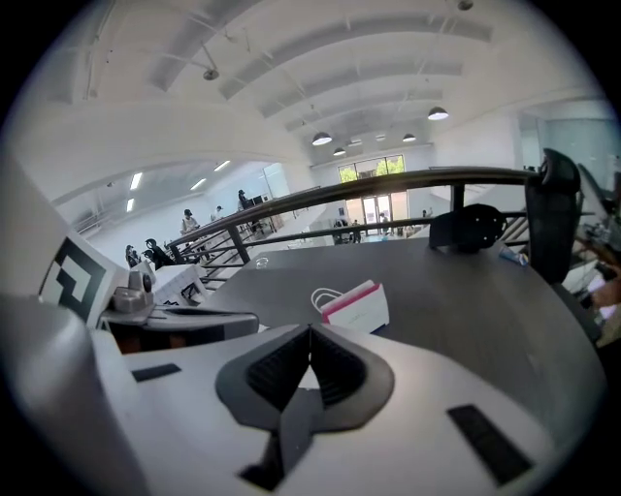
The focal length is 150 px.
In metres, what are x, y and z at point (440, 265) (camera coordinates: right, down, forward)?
(0.392, 0.046, 0.368)

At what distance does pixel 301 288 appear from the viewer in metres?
0.472

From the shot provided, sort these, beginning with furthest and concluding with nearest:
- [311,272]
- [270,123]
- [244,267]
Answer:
[270,123] > [244,267] > [311,272]

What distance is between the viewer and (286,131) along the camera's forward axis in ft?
14.730

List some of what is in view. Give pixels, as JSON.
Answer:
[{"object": "white cord", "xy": [262, 263]}]

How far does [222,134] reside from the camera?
232.1 centimetres

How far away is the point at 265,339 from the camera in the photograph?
0.252 ft

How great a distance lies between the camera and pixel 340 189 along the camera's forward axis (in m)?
0.660

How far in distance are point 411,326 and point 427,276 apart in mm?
182

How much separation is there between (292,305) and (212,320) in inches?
12.69

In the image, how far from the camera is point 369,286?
29.1cm

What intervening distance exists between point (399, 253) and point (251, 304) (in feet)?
1.801

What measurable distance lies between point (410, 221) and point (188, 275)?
1.715 m

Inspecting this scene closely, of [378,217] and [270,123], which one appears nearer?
[270,123]

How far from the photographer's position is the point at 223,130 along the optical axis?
2.326 meters

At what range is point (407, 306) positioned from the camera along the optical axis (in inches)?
11.57

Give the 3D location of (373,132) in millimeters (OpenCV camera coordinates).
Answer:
(2334, -4572, 4514)

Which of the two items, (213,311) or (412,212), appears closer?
(213,311)
